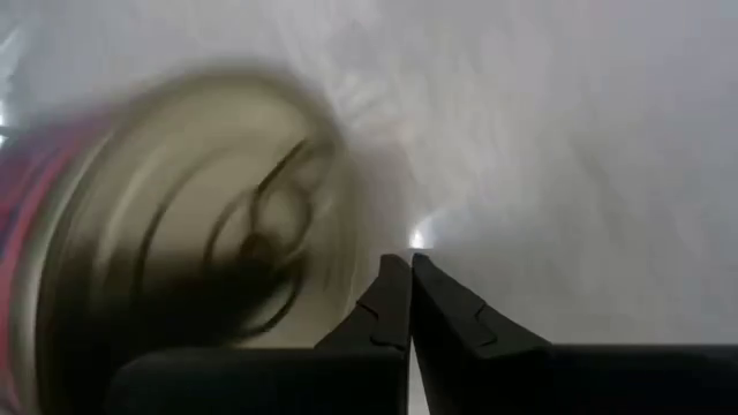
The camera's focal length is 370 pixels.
[request] Would the surface at (650, 77) be farther from the viewpoint than the surface at (61, 360)?
1. Yes
2. No
[reply] 2. No
[request] quick q: the surface at (352, 186) under 5.8 centimetres from the cam?
1. No
2. Yes
[reply] 1. No
[request] What's the depth to the surface at (189, 36)?
1. 23.9 centimetres
2. 14.3 centimetres
[reply] 2. 14.3 centimetres
[request] Checking: how far is the surface at (66, 74) from my camera right now?
1. 9.4 centimetres
2. 16.0 centimetres
3. 27.1 centimetres
[reply] 2. 16.0 centimetres
